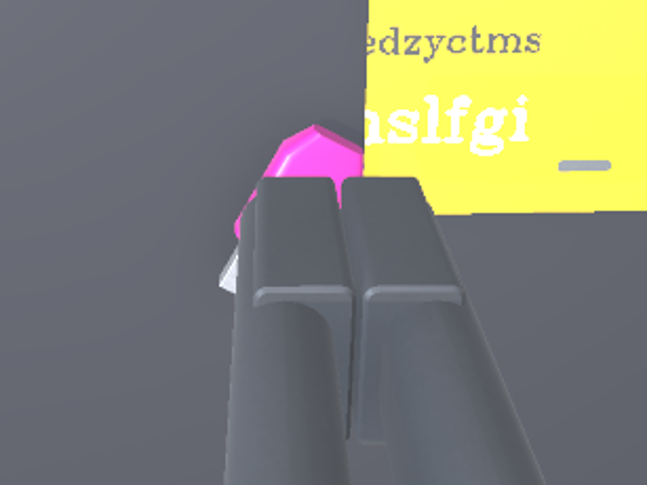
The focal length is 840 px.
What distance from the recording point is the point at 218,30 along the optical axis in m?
0.15

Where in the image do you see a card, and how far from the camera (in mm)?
(597, 70), 160 mm

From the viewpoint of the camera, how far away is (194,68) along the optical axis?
0.509ft

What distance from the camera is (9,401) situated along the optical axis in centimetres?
18.9

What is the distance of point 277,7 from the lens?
0.495 ft

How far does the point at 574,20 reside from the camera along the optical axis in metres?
0.15

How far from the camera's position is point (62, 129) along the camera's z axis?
0.16 meters

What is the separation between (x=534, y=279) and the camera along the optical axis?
0.598 ft

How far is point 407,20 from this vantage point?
15.3 cm
